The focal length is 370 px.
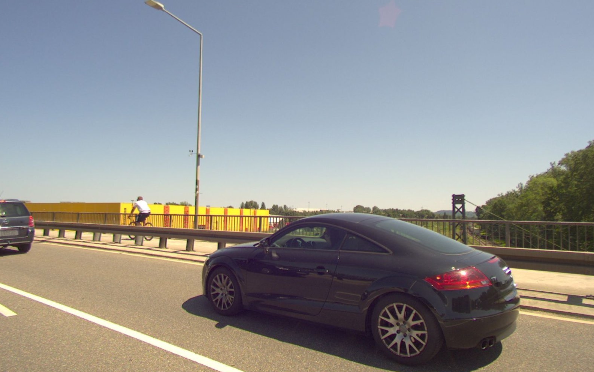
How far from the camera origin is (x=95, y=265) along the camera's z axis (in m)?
8.89

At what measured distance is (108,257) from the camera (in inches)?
407

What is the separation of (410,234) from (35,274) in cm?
814

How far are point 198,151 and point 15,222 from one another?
6.89 meters

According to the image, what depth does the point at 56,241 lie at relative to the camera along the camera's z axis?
14.1 metres

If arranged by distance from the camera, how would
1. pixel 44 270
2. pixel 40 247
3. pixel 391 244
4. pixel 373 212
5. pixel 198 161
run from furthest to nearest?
pixel 198 161 > pixel 40 247 > pixel 44 270 > pixel 373 212 > pixel 391 244

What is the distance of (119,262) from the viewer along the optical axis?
9467 millimetres

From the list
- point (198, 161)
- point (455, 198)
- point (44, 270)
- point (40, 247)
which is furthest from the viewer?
point (198, 161)

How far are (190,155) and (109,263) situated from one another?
7.07 m

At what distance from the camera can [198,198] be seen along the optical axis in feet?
50.0

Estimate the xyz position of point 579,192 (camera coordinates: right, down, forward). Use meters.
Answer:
(52.58, 1.25, 71.36)

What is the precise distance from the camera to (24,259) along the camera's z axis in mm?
9854

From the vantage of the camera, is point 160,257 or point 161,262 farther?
point 160,257

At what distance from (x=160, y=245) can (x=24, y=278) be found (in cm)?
574

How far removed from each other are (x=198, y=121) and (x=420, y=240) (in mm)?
13398

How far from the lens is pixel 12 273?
807 cm

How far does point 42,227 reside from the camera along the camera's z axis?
10.6 m

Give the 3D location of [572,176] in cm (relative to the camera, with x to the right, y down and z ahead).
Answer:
(5356, -175, 7462)

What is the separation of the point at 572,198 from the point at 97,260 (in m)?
87.2

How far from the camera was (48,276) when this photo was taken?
7.70 m

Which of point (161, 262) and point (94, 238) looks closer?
point (161, 262)

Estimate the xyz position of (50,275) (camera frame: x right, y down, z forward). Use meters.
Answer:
(-5.18, 1.83, 7.66)

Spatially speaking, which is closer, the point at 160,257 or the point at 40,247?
the point at 160,257
